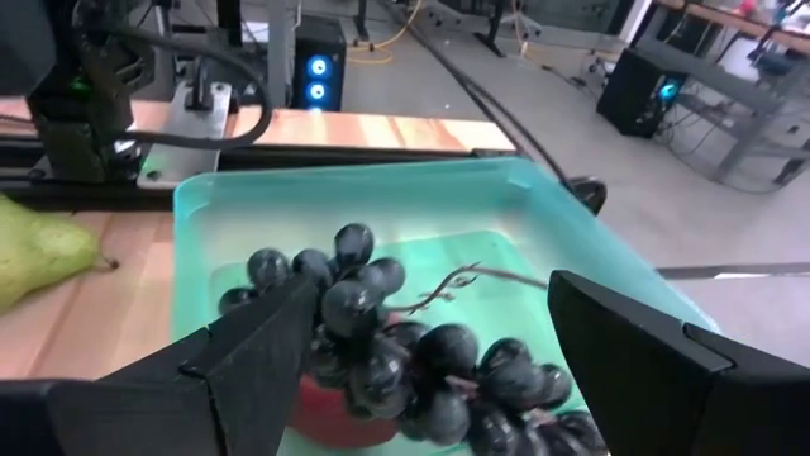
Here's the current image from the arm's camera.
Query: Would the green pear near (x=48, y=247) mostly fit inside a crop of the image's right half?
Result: no
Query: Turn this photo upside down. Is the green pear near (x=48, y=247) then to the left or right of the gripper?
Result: right
